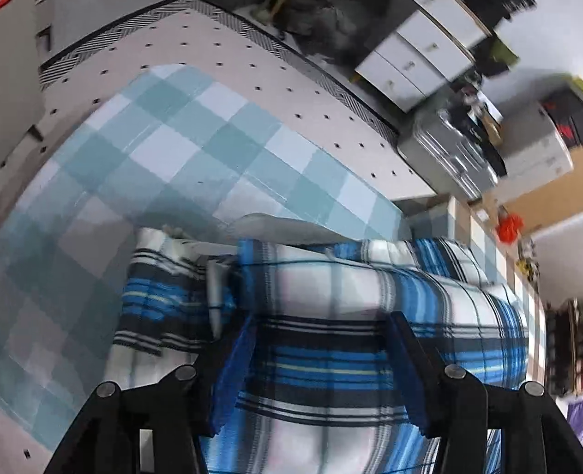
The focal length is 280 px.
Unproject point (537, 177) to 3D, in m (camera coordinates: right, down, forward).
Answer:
(1.354, -0.354, 1.146)

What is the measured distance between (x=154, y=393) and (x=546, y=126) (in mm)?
1749

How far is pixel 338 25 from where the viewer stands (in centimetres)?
106.3

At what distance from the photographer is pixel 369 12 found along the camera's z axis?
0.984 meters

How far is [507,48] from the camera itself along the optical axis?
2.778 feet

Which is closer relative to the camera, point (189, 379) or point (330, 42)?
point (189, 379)

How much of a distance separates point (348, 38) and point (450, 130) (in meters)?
0.637

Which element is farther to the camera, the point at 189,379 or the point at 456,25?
the point at 456,25

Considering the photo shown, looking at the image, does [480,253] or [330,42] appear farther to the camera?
[330,42]

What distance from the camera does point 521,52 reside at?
3.257 feet

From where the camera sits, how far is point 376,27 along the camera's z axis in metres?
1.013

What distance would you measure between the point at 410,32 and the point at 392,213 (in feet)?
3.421

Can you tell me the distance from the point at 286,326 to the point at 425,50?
1.308m

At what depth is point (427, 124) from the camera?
1007mm

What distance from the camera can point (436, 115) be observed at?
3.181ft

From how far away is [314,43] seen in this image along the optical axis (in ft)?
3.809

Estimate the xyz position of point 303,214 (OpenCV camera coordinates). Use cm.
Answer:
(1.2, -2.3, 30.2)

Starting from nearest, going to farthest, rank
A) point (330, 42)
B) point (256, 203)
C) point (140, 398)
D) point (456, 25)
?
point (140, 398) < point (256, 203) < point (456, 25) < point (330, 42)

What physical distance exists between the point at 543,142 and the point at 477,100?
50.8cm

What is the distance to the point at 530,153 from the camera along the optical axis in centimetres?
107.2

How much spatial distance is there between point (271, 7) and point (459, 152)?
111.2 cm

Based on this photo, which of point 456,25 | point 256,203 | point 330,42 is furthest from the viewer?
point 330,42

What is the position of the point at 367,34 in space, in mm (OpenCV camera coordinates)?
(325, -935, 1057)
